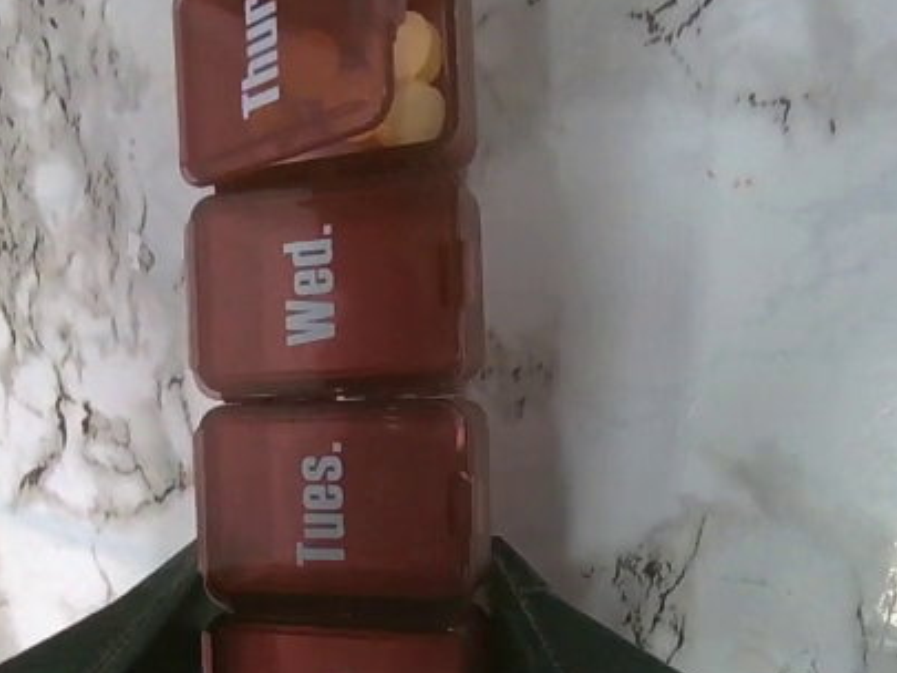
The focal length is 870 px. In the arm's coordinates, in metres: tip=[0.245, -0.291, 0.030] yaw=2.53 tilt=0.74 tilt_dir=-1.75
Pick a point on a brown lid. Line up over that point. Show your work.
Brown lid: at (286, 27)
Spot straight below the gripper: (352, 555)
Error right in the image: about 0.004 m
Error up in the image: about 0.078 m
Image right, in the arm's axes = (cos(yaw), sin(yaw)) = (cos(2.53), sin(2.53)) = (-0.819, 0.574)
Image up, in the arm's axes = (-sin(yaw), cos(yaw)) = (-0.574, -0.819)
Move = error right * image right + error up * image up = 0.004 * (-0.819, 0.574) + 0.078 * (-0.574, -0.819) = (-0.048, -0.062) m
Goal = tip + move = (0.245, -0.291) + (-0.048, -0.062) = (0.197, -0.353) m
Length of the move = sqrt((-0.048)^2 + (-0.062)^2) = 0.078 m
Lined up to begin with (within 0.02 m)? 0.078 >= 0.02, so no
